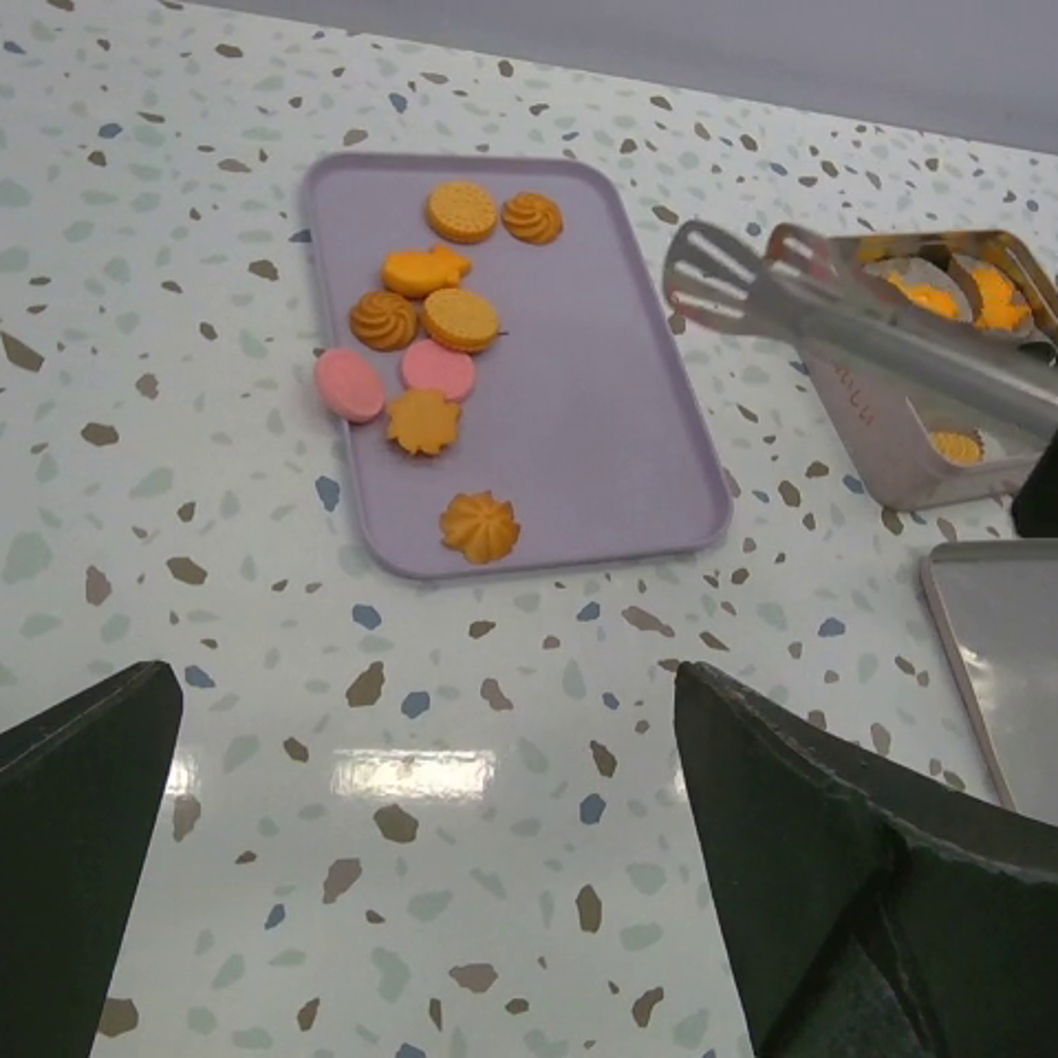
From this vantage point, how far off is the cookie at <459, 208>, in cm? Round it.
about 56cm
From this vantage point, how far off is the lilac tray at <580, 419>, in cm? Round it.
about 52cm
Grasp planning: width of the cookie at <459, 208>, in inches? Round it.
about 2in
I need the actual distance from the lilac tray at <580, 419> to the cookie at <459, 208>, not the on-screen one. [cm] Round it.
about 17cm
